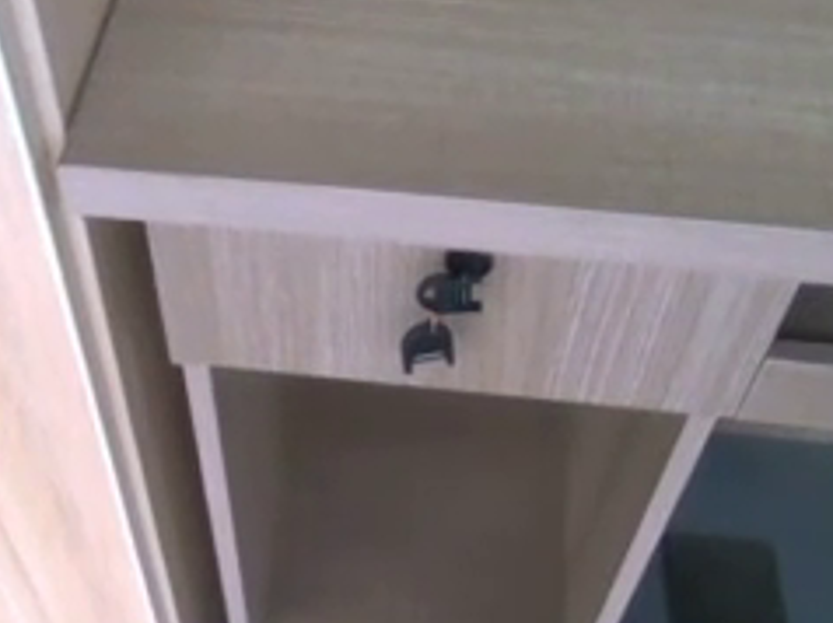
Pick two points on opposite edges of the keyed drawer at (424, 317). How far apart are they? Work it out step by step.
Real size ≈ 28.5 cm
Edges: (163, 294), (763, 348)
Size in pixels = sqrt((763 - 163)^2 + (348 - 294)^2) = 602 px
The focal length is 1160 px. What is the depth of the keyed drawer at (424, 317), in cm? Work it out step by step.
Distance from the camera = focal length * real size / size in pixels = 1160 * 28.5 / 602 = 54.9 cm
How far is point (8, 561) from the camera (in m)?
0.779
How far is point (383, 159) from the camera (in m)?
0.477
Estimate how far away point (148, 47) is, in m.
0.515
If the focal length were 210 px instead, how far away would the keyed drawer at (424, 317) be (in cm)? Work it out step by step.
Distance from the camera = focal length * real size / size in pixels = 210 * 28.5 / 602 = 9.9 cm
